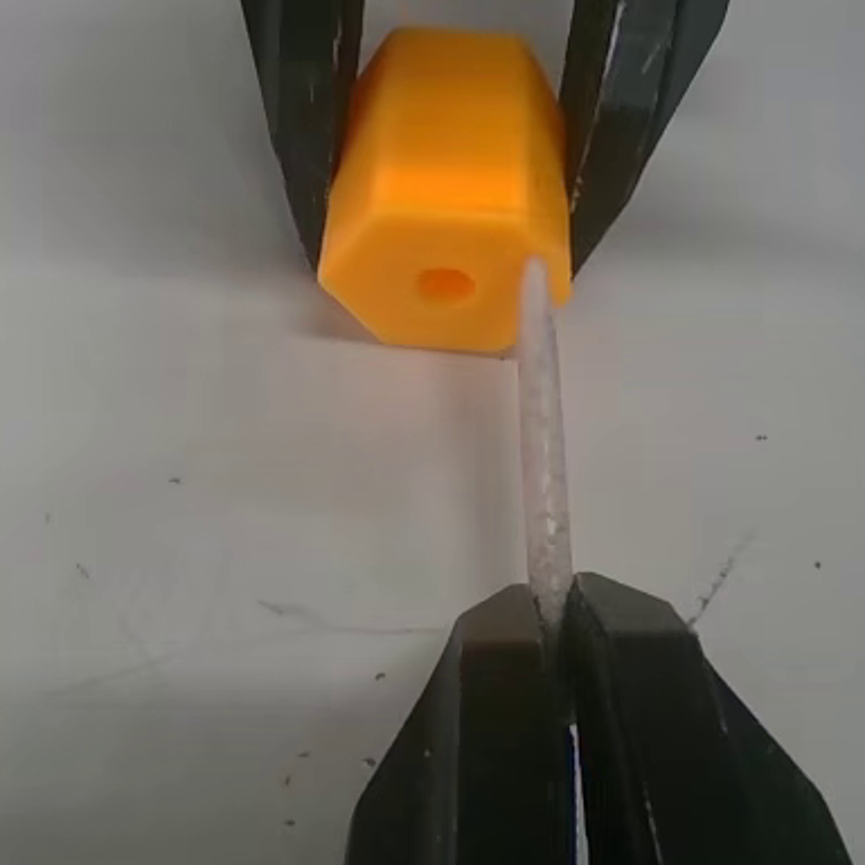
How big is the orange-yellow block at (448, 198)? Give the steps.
Actual span ≈ 3.9 cm
Endpoints: (438, 348), (461, 31)
Apparent span = √((461 − 438)² + (348 − 31)²) = 318 px
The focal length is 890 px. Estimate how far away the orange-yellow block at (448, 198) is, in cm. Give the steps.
Distance from the camera = focal length × actual span / apparent span = 890 × 3.9 / 318 = 10.9 cm
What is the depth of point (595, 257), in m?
0.136
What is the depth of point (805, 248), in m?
0.145
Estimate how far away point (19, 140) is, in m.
0.126
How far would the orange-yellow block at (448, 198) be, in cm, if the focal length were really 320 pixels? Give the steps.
Distance from the camera = focal length × actual span / apparent span = 320 × 3.9 / 318 = 3.9 cm
